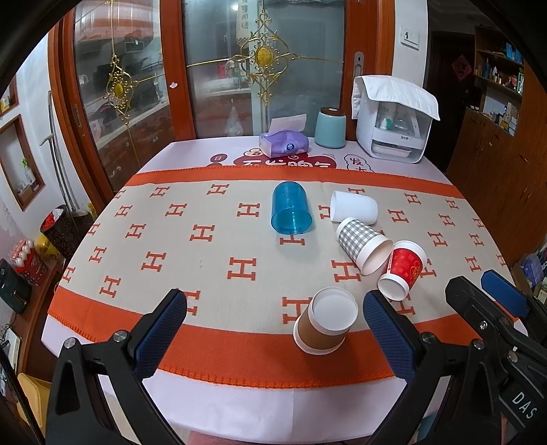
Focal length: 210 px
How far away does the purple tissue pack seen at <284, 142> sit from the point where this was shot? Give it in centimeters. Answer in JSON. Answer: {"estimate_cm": 59.6}
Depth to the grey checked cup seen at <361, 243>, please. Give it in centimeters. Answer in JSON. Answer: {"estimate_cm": 30.2}
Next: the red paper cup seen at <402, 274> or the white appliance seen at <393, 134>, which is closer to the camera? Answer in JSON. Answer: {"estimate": "red paper cup"}
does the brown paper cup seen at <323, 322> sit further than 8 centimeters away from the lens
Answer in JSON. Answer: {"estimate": true}
